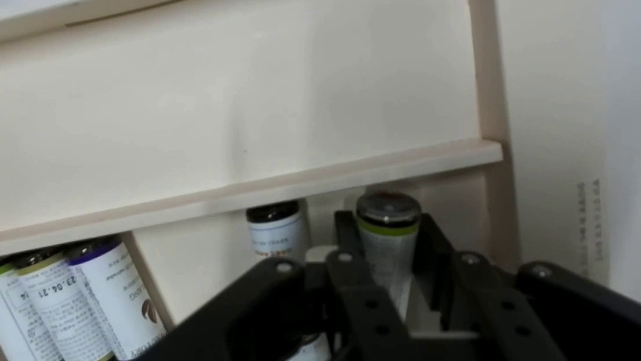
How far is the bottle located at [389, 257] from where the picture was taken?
Roughly 15.7 centimeters.

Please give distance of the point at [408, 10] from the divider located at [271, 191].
My estimate is 9.4 centimeters.

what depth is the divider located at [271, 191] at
Estimated at 18.1 centimeters.

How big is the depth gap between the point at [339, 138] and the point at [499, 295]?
My estimate is 8.7 centimeters.

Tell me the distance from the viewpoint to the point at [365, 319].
9.1 centimeters from the camera.

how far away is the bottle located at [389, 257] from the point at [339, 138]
roughly 6.0 centimeters

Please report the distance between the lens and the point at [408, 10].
About 17.7 centimeters from the camera.

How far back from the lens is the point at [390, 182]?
The depth is 19.2 centimeters.

